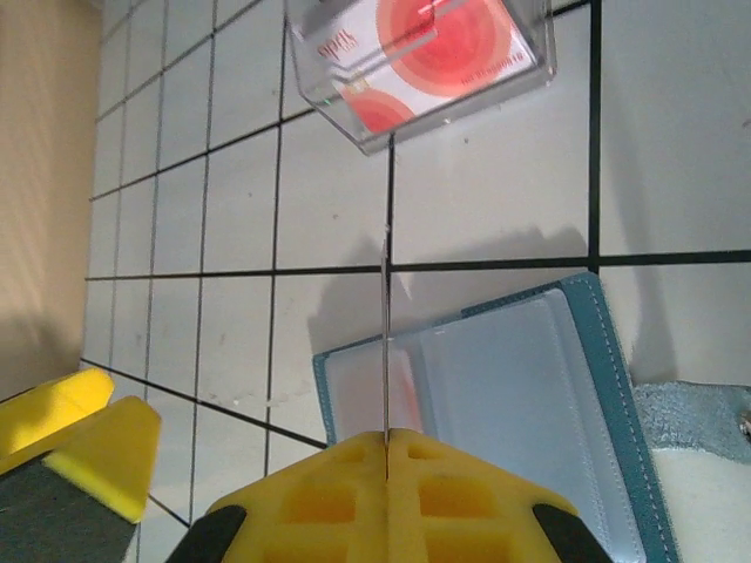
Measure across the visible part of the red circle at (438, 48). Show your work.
Real size ≈ 5.0 cm
Opposite edges: (384, 48), (508, 48)
Size in the image = 508 - 384 = 124 px
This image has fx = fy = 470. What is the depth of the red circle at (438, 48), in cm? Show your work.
Depth = focal length * real size / size in the image = 470 * 5.0 / 124 = 19.0 cm
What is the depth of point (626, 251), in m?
0.16
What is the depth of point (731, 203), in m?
0.14
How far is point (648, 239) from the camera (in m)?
0.16
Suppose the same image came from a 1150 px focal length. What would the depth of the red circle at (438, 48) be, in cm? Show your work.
Depth = focal length * real size / size in the image = 1150 * 5.0 / 124 = 46.4 cm
